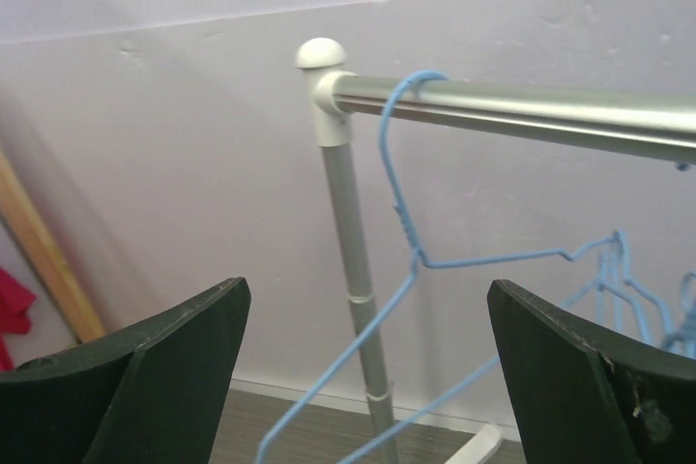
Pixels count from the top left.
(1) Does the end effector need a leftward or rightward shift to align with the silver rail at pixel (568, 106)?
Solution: right
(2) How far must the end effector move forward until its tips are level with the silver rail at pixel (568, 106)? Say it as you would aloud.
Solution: five centimetres
